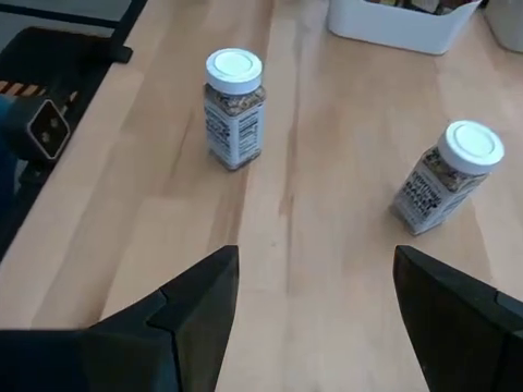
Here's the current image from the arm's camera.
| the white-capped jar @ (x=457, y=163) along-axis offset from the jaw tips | 15.7 centimeters. |
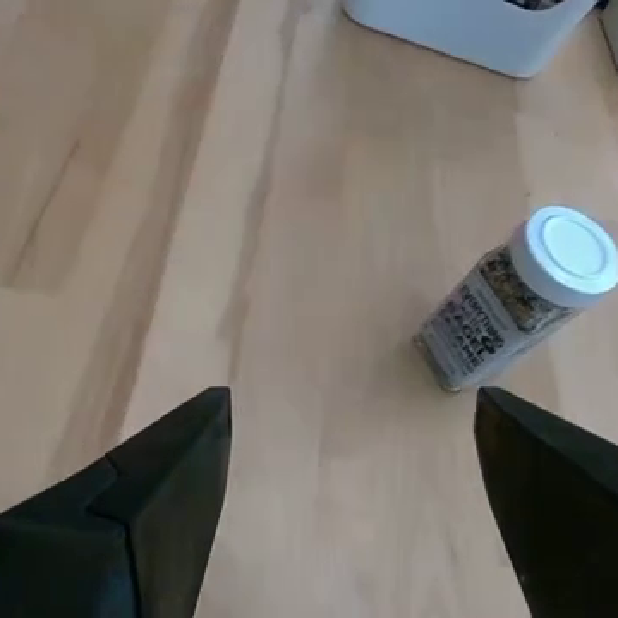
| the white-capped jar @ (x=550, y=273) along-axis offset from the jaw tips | 11.7 centimeters. |
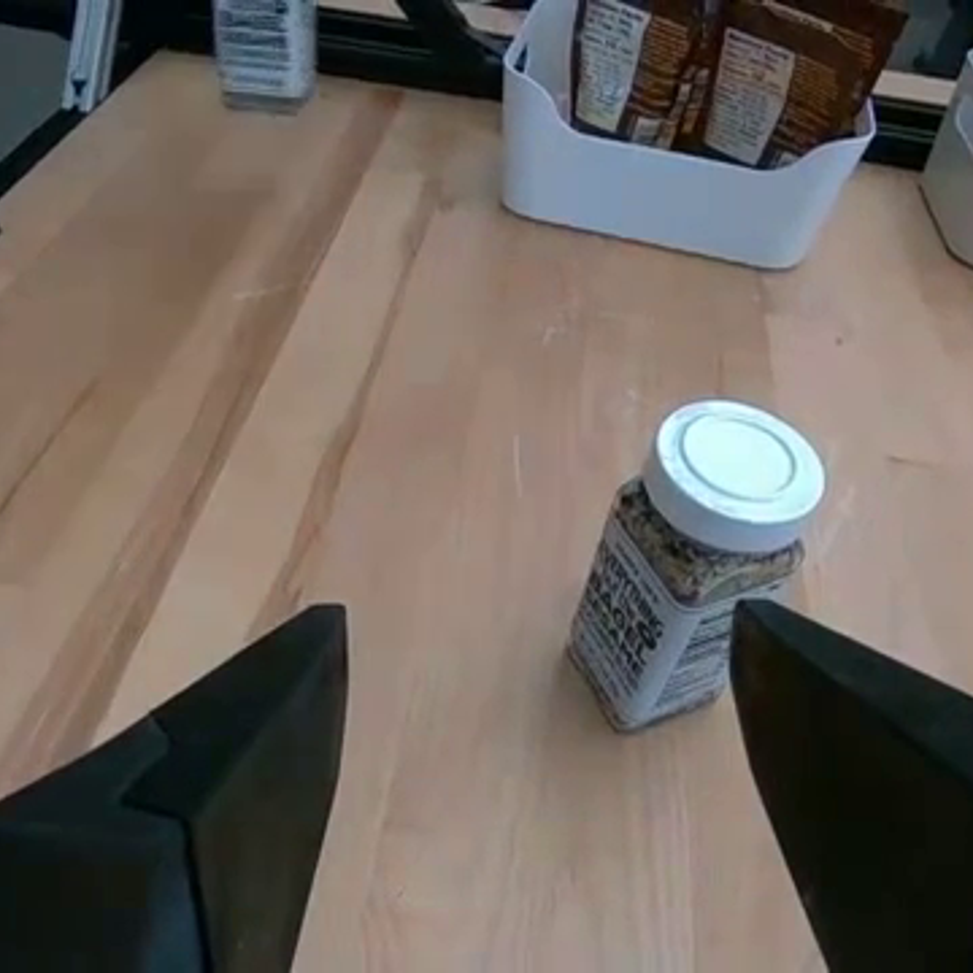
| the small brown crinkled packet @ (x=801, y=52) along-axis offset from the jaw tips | 38.6 centimeters. |
